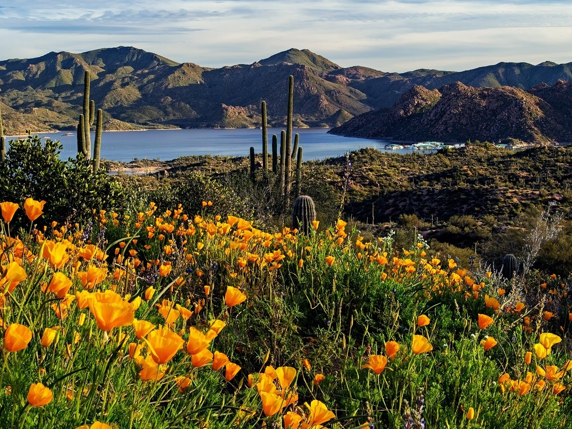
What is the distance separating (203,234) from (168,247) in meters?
1.23

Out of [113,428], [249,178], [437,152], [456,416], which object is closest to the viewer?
[113,428]

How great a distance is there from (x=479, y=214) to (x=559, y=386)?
69.6 ft

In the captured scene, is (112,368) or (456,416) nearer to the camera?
(112,368)

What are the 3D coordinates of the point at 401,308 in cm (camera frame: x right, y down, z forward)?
(77, 63, 407)

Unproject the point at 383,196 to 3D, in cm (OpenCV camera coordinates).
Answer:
(444, -84, 2747)

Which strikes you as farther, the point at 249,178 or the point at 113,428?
the point at 249,178

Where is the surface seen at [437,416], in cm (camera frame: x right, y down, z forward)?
(63, 84, 255)

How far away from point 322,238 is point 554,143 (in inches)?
2714

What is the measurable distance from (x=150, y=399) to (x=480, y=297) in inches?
135

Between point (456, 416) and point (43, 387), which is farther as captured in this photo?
point (456, 416)

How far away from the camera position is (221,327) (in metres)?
1.78

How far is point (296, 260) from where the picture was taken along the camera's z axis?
15.5 feet

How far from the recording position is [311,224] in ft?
15.5

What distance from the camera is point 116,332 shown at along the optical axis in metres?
2.23

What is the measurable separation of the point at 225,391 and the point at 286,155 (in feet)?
50.1

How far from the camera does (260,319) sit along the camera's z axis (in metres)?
3.57

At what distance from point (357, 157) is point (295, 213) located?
97.6ft

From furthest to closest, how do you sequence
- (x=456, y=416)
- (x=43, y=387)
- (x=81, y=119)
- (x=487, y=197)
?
(x=487, y=197), (x=81, y=119), (x=456, y=416), (x=43, y=387)

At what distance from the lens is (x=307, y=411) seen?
2.51m

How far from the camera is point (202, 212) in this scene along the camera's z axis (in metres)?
9.35

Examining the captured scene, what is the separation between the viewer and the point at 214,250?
14.8ft

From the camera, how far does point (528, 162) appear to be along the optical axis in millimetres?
33192
